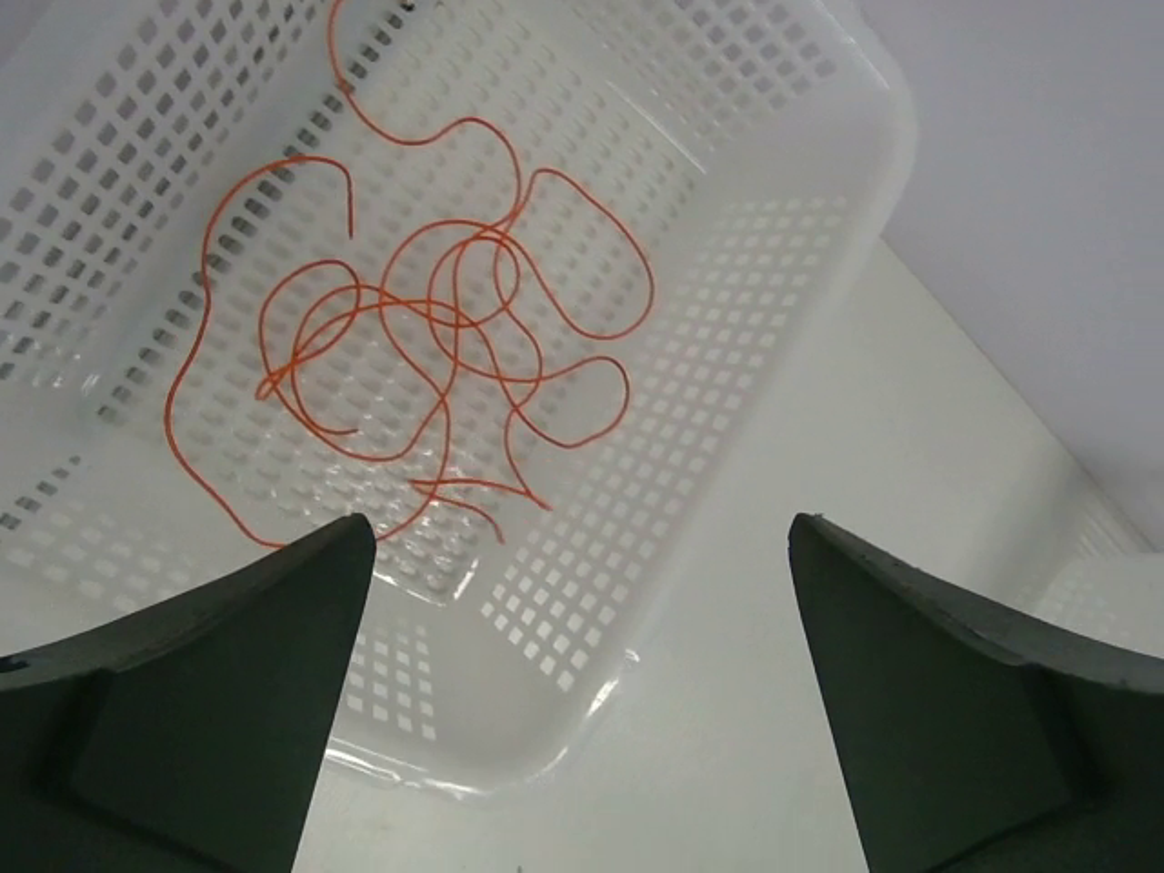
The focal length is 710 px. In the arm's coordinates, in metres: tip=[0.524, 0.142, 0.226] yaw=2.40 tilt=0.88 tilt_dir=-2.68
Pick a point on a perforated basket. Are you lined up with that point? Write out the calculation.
Perforated basket: pixel (741, 128)
Spot straight below the gripper: (391, 464)
Error right in the picture ≈ 0.167 m
Error up in the picture ≈ 0.165 m
Picture right, in the arm's axes = (cos(yaw), sin(yaw)) = (cos(2.40), sin(2.40)) = (-0.737, 0.675)
Picture up, in the arm's axes = (-sin(yaw), cos(yaw)) = (-0.675, -0.737)
Move = error right × picture right + error up × picture up = 0.167 × (-0.737, 0.675) + 0.165 × (-0.675, -0.737) = (-0.234, -0.009) m
Goal = tip + move = (0.524, 0.142) + (-0.234, -0.009) = (0.290, 0.133) m
Distance to move = √((-0.234)² + (-0.009)²) = 0.234 m
Lined up (within 0.02 m)? 0.234 ≥ 0.02, so no
